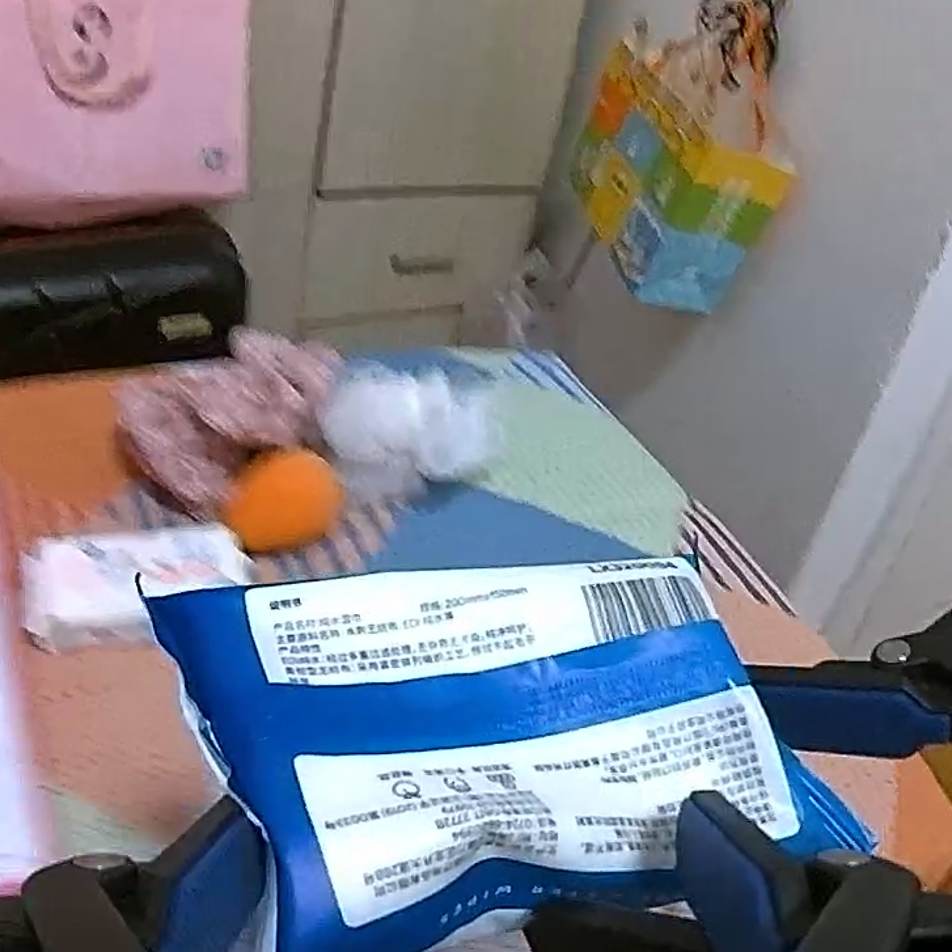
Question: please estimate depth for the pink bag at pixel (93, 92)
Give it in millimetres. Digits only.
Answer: 818

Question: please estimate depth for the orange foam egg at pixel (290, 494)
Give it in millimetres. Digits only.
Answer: 390

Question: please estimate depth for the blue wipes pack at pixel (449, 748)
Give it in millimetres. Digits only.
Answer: 165

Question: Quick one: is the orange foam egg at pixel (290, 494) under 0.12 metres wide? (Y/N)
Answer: Y.

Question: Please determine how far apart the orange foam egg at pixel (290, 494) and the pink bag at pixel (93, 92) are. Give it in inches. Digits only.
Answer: 26.8

